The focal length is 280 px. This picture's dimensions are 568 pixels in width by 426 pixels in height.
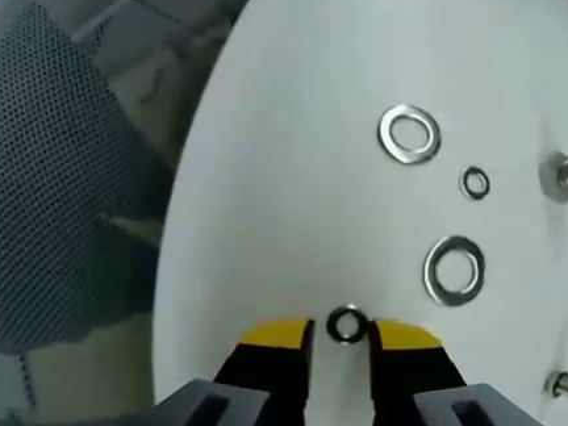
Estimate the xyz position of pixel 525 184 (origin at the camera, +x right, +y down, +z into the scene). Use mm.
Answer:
(138, -15, 116)

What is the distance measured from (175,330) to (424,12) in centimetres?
26.9

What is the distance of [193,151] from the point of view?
15.3cm

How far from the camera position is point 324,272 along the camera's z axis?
12.7cm

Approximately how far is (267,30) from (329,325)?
0.615 feet

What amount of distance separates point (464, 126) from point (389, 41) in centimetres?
7.6

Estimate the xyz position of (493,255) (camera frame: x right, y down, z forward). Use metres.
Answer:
(0.106, 0.024, 0.113)

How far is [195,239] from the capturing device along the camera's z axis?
142 millimetres

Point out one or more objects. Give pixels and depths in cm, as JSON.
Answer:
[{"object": "held small washer", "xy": [346, 325], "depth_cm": 12.1}, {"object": "bench", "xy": [295, 37], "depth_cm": 16.0}]

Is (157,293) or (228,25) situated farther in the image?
(228,25)

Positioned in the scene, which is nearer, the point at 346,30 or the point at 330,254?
the point at 330,254

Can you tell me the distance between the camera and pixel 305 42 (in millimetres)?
158

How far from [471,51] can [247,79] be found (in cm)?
15.6

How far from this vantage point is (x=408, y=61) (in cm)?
14.4

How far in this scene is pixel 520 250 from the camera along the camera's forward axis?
110 millimetres

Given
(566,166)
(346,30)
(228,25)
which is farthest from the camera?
(228,25)

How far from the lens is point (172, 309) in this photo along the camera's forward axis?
5.37 inches

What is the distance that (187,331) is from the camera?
133 millimetres
